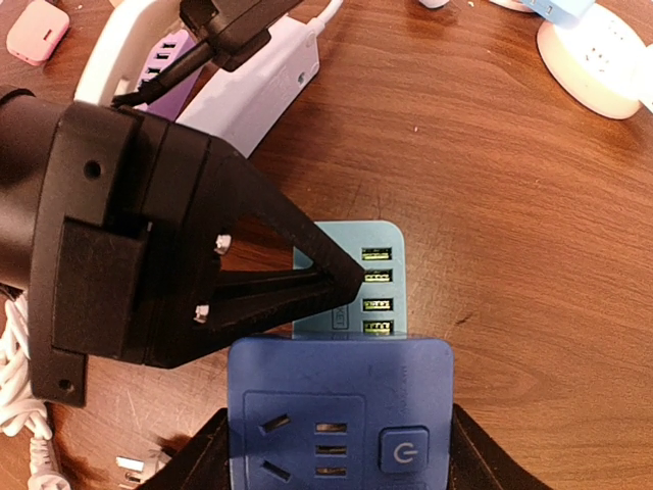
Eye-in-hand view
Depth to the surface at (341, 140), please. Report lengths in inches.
7.6
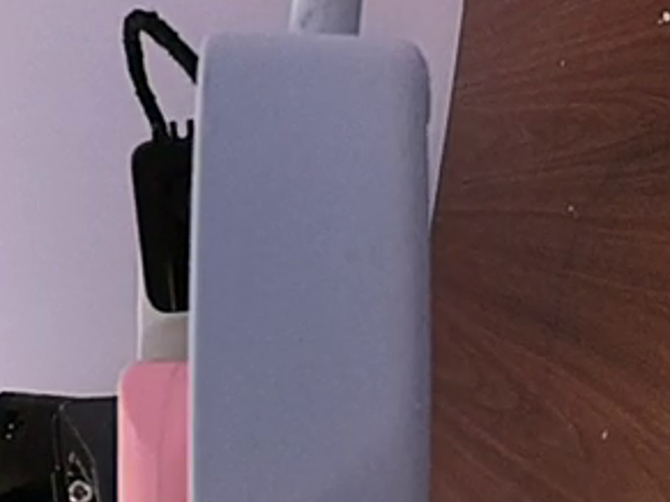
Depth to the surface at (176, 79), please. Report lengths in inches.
29.9
